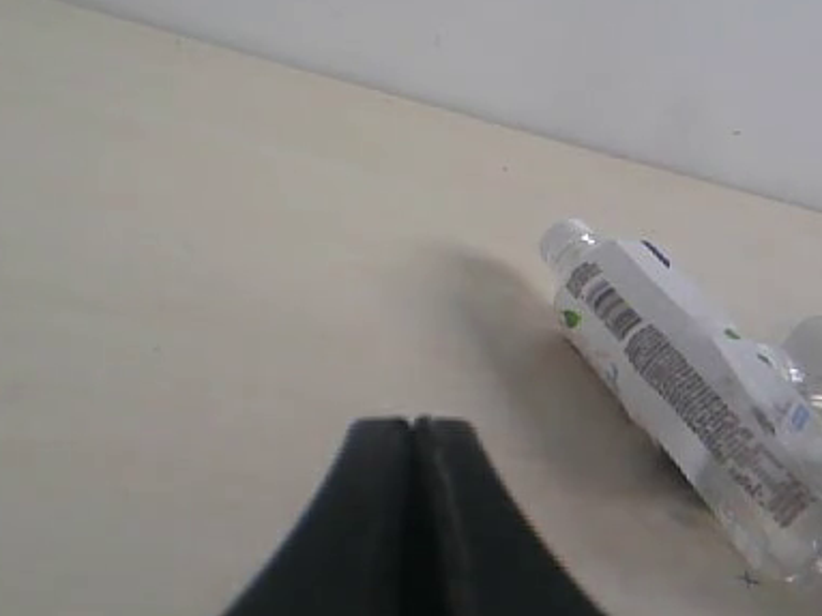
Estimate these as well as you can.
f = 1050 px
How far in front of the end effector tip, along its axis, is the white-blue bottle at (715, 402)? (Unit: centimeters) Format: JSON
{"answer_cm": 28.3}
